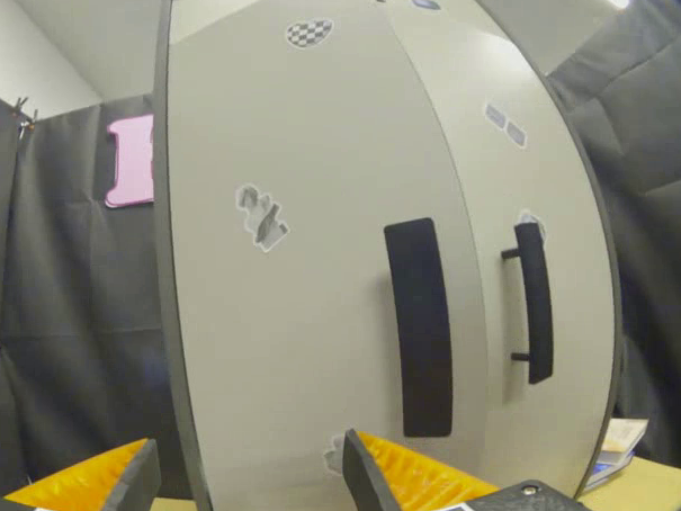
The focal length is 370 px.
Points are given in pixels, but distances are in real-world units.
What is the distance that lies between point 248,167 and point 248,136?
0.109 feet

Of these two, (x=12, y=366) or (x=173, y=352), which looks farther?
(x=12, y=366)

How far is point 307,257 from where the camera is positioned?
0.261 m

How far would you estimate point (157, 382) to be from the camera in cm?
75.5

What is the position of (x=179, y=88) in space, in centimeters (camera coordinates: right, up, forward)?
(-17.3, 22.5, 34.6)

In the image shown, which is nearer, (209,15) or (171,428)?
(209,15)

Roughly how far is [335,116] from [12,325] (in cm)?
100.1

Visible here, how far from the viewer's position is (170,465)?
0.701 metres

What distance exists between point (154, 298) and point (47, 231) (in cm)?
40.7

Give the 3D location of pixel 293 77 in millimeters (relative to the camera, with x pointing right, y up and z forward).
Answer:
(-31, 173, 273)

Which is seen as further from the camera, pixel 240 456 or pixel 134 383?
pixel 134 383

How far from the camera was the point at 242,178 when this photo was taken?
0.293 m

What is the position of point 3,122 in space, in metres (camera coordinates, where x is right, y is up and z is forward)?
(-1.061, 0.539, 0.717)

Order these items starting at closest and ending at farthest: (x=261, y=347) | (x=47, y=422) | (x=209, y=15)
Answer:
(x=261, y=347), (x=209, y=15), (x=47, y=422)

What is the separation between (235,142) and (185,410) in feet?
0.986

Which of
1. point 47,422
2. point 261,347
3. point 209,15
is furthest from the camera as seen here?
point 47,422

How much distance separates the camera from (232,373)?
0.285m

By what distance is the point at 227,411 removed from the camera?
11.21 inches

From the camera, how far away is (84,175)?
2.780 ft

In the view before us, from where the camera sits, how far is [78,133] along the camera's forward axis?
2.874 feet

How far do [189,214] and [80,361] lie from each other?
72.6 cm

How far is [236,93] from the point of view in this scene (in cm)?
30.4

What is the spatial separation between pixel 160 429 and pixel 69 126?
1.117 meters
